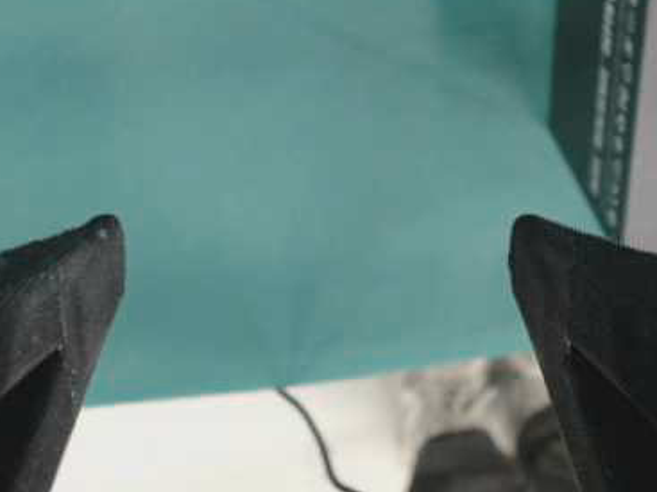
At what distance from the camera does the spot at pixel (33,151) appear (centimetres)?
41.0 centimetres.
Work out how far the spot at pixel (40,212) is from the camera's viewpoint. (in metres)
0.426 metres.
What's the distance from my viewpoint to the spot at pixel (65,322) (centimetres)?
14.4 centimetres.
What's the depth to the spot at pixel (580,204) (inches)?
17.8 inches.
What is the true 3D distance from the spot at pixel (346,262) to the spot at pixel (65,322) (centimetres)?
31.4 centimetres.
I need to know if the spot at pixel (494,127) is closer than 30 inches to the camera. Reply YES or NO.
YES.
